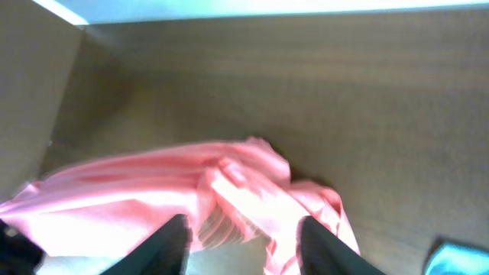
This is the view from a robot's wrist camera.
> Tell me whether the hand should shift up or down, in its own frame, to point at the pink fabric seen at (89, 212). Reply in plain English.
You'd move down.
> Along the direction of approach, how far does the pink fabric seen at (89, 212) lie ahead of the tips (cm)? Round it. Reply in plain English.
Around 12 centimeters to go.
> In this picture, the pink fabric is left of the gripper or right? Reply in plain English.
The pink fabric? left.
